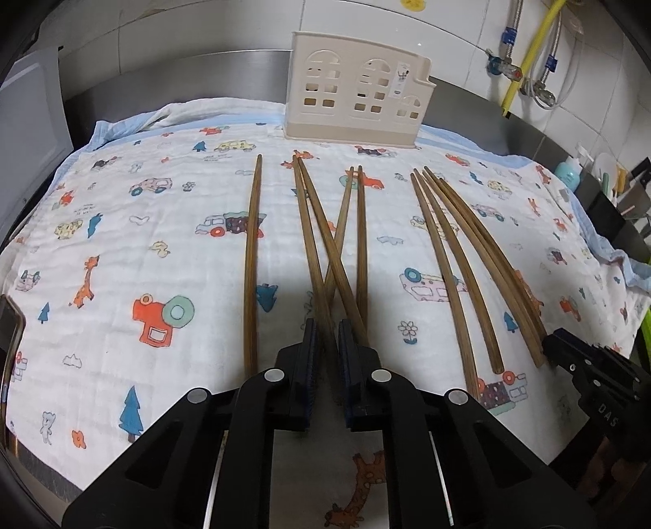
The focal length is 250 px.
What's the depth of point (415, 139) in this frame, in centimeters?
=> The camera is 32.8 centimeters from point (415, 139).
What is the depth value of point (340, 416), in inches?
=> 4.3 inches.
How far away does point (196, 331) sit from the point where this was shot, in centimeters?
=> Its depth is about 12.3 centimeters.
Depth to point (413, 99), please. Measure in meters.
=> 0.267 meters or so.
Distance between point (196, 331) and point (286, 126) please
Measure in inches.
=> Around 10.5 inches, point to point.
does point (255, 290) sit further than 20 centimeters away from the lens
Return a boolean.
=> false
